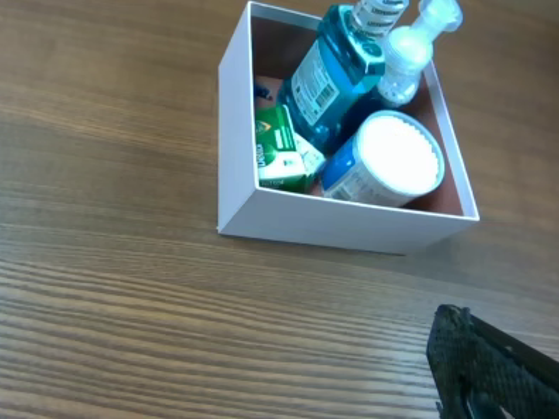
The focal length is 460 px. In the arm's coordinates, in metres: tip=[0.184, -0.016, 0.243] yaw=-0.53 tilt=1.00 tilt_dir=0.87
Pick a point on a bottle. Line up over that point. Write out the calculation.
Bottle: at (338, 74)
Where the gripper would land: (108, 396)
Offset right in the picture ≈ 0.150 m
Offset up in the picture ≈ 0.235 m
Picture right, in the arm's axes = (cos(yaw), sin(yaw)) = (cos(-0.53), sin(-0.53)) = (0.863, -0.506)
Picture up, in the arm's axes = (-sin(yaw), cos(yaw)) = (0.506, 0.863)
Move = offset right * picture right + offset up * picture up = 0.150 * (0.863, -0.506) + 0.235 * (0.506, 0.863) = (0.248, 0.127) m
New position = tip + move = (0.184, -0.016) + (0.248, 0.127) = (0.432, 0.111) m
Length of the move = sqrt(0.248^2 + 0.127^2) = 0.279 m
Lined up to begin with (within 0.02 m)? 0.279 >= 0.02, so no
